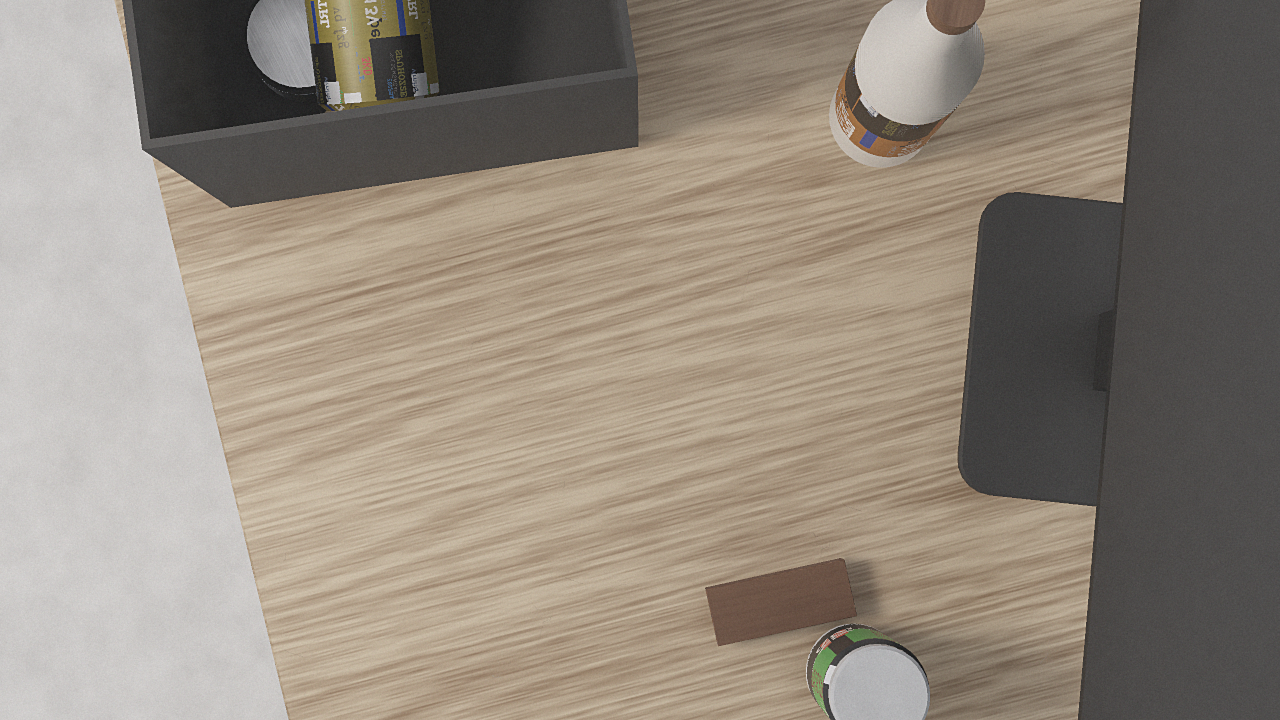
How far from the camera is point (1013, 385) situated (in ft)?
3.979

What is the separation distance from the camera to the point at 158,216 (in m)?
2.044

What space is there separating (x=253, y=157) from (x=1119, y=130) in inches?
24.32

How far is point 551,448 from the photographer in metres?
1.220

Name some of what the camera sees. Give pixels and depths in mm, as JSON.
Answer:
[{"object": "block", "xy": [780, 601], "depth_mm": 1189}]

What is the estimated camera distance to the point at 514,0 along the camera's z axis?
1239 mm

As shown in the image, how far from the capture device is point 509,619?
3.974 feet

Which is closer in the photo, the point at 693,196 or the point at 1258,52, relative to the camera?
the point at 1258,52

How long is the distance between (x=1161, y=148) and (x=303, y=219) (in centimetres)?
59.7

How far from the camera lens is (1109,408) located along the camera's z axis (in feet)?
3.695

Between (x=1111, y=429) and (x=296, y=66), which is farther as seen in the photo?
(x=296, y=66)

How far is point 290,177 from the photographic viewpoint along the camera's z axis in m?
1.157

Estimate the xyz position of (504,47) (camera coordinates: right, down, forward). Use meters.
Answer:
(-0.099, -0.228, 1.237)

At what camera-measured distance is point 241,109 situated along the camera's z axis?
48.57 inches

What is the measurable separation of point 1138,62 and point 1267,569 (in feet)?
1.474

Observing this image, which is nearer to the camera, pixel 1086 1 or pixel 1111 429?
pixel 1111 429

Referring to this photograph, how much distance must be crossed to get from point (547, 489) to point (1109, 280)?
1.415 ft

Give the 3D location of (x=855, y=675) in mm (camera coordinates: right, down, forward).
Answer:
(136, 200, 1071)
